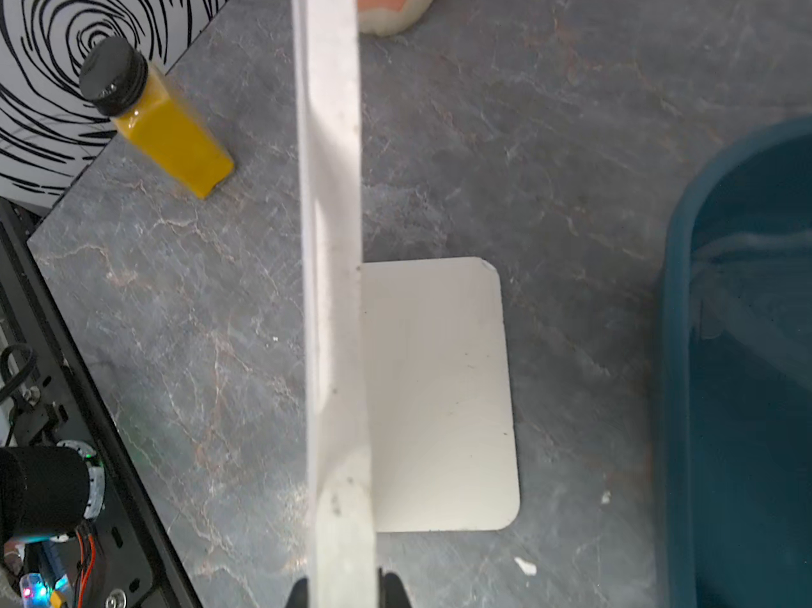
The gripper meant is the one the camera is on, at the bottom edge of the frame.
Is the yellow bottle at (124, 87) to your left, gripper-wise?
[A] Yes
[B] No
A
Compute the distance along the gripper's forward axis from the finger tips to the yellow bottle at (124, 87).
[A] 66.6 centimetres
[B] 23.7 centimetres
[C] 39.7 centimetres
B
